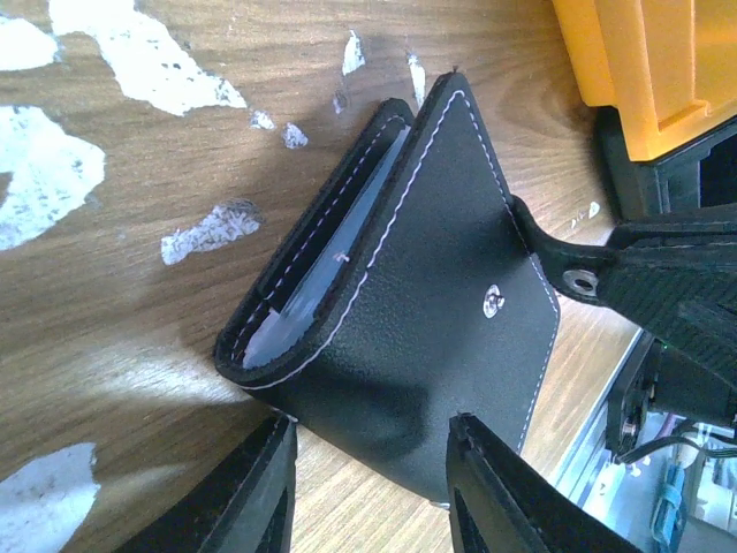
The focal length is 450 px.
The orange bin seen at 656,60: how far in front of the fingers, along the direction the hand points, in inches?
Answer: Around 3.9 inches
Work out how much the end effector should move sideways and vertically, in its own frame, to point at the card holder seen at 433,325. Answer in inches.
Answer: Right: 0.5 inches, then up: 0.8 inches
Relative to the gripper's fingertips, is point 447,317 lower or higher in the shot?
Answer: Higher
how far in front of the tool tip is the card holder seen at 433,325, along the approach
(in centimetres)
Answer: Around 1.5 centimetres
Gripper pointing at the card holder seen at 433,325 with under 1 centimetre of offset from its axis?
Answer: No
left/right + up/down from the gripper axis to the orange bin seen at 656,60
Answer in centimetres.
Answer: Right: 9.8 centimetres, then up: 7.4 centimetres
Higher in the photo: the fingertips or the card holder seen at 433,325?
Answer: The card holder seen at 433,325
